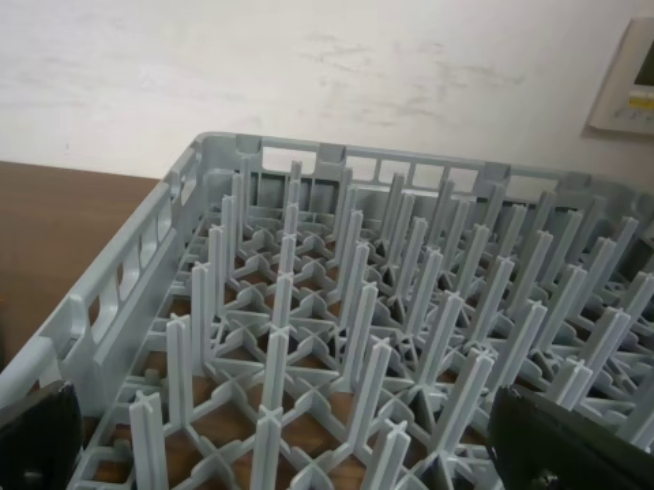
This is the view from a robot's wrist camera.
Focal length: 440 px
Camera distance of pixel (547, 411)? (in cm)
Estimated at 8.2 centimeters.
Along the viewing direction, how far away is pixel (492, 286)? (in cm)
35.5 centimeters or so.
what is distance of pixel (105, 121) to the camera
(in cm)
Maybe 58.0 centimeters.
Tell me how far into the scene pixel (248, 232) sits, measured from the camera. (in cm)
It's roughly 47.8 centimeters from the lens.
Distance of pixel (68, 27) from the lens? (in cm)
Roughly 52.2 centimeters.
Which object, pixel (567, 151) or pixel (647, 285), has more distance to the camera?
Pixel (567, 151) is deeper.
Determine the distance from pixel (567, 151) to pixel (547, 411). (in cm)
Roughly 63.4 centimeters.
